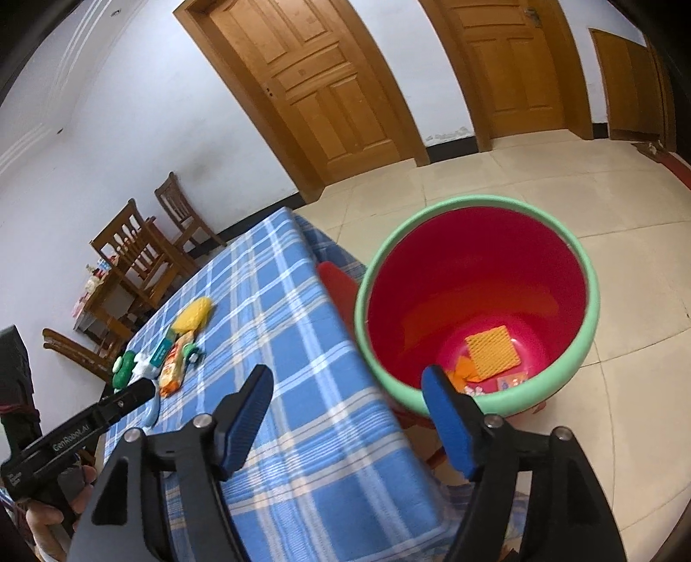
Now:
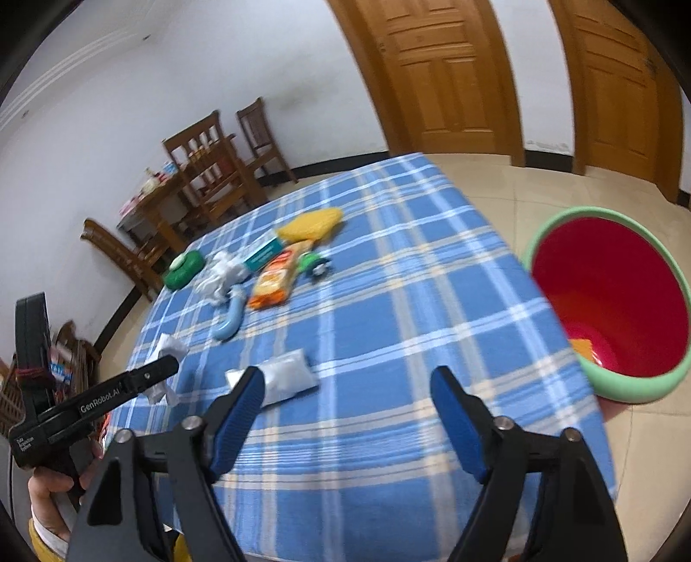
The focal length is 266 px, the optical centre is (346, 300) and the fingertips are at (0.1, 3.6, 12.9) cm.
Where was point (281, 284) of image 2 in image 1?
[173, 375]
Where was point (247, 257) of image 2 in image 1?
[151, 357]
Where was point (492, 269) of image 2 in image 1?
[304, 325]
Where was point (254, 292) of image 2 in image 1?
[160, 385]
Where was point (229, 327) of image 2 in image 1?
[151, 415]
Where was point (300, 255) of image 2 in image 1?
[183, 347]
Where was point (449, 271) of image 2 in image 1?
[272, 337]
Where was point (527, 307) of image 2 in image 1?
[327, 357]
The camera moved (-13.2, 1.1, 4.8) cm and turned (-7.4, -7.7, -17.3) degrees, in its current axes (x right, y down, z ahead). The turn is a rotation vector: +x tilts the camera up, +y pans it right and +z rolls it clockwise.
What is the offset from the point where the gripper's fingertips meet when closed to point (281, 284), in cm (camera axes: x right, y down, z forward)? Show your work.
In image 1: (173, 375)
Lens distortion: too large to triangulate
Depth ≈ 26.8 cm
Right of the camera ≈ -6.7 cm
Down from the camera ≈ -1.7 cm
Offset = (right, down, depth) − fingertips = (-6.7, -1.7, 26.8) − (0.1, 3.6, 12.9) = (-6.8, -5.3, 13.9) cm
Is that point where the fingertips would close? no
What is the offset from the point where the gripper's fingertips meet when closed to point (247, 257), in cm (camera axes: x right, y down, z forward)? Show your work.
In image 1: (151, 357)
Lens distortion: too large to triangulate
Depth ≈ 29.4 cm
Right of the camera ≈ -11.6 cm
Down from the camera ≈ -5.0 cm
Offset = (right, down, depth) − fingertips = (-11.6, -5.0, 29.4) − (0.1, 3.6, 12.9) = (-11.7, -8.6, 16.5) cm
Is that point where the fingertips would close? no
